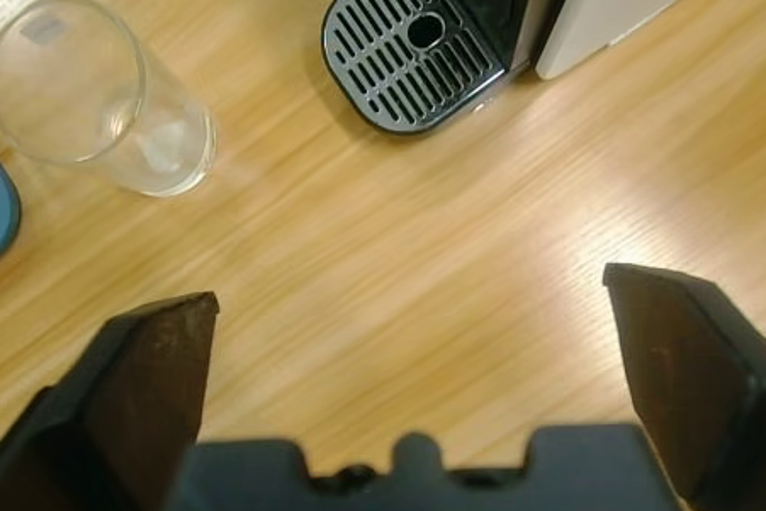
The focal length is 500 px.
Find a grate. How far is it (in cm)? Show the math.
Location: (410, 60)
Opposite edges: (346, 90), (462, 7)
Size in the image = sqrt((462 - 346)**2 + (90 - 7)**2) = 143 px
Physical size ~ 7.3 cm
Distance from the camera = focal length * physical size / size in the image = 500 * 7.3 / 143 = 25.5 cm
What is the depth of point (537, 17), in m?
0.217
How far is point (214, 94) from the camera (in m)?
0.291
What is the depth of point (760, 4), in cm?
27.9
